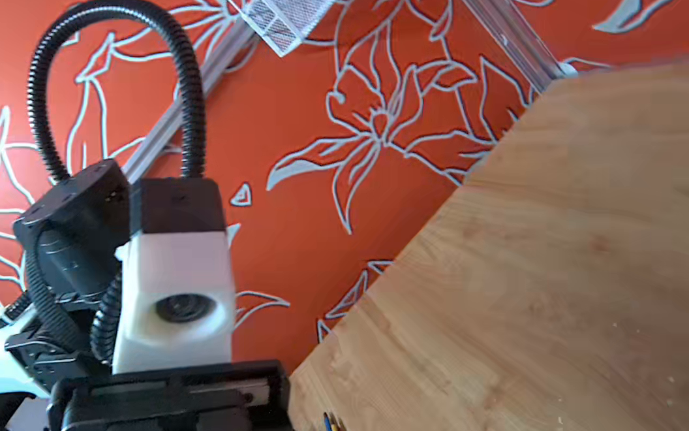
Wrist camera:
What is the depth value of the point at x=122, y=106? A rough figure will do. It's 0.65m away.
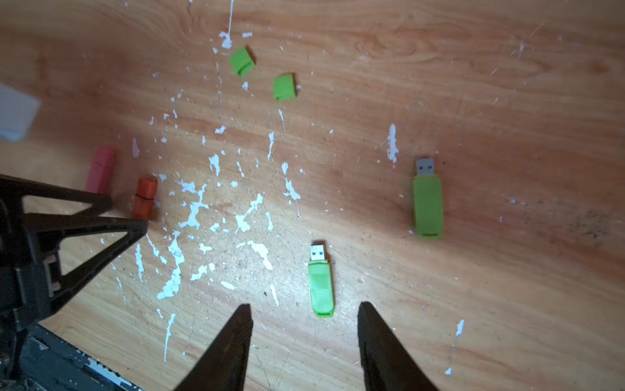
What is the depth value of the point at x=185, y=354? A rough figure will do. It's 0.22m away.
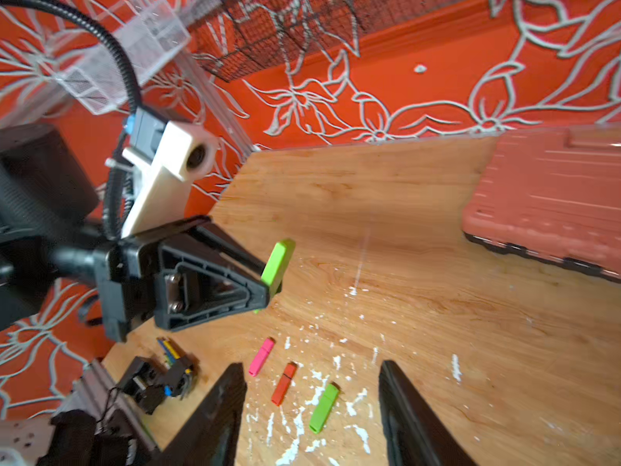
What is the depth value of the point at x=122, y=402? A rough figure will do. It's 0.55m away.
